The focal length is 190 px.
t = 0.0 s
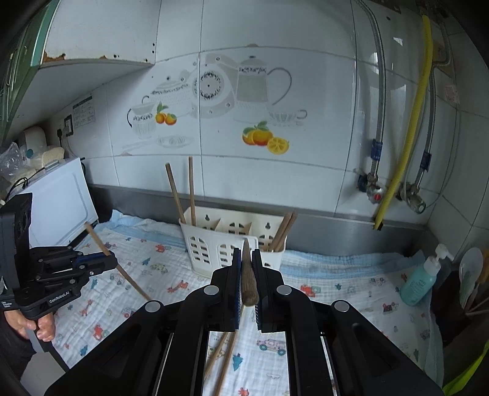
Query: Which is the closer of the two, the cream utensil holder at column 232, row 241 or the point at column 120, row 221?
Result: cream utensil holder at column 232, row 241
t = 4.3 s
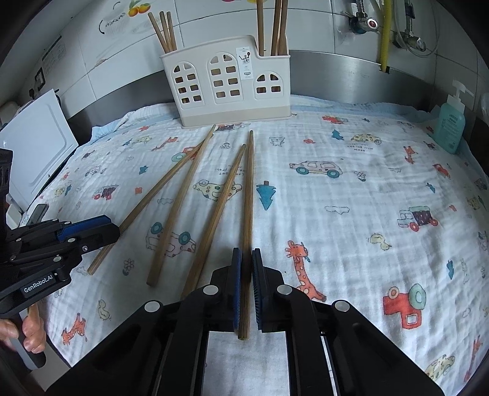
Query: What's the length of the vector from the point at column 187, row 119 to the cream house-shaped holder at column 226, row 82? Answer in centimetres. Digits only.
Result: 10
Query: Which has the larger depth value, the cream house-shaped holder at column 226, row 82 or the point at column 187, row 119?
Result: point at column 187, row 119
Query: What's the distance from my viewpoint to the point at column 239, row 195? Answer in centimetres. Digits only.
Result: 17
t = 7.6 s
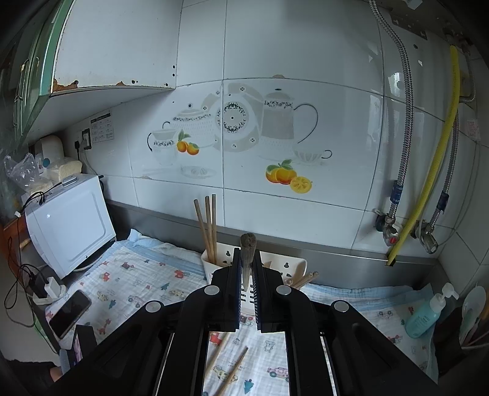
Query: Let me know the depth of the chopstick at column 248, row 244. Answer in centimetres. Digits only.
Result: 12
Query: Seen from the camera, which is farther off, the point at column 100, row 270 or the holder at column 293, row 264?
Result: point at column 100, row 270
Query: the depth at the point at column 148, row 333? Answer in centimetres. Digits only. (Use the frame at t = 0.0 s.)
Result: 5
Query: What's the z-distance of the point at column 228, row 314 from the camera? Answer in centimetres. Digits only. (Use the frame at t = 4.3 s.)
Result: 6
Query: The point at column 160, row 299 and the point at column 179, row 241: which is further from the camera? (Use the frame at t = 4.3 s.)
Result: point at column 179, row 241
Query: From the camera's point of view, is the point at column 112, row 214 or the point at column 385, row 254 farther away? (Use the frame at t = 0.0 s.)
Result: point at column 112, row 214
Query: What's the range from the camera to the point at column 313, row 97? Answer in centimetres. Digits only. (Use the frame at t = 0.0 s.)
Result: 31
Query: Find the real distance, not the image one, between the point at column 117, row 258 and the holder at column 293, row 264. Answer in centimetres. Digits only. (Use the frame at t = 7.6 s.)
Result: 53
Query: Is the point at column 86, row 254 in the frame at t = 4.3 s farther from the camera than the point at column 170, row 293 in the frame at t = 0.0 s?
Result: Nope.
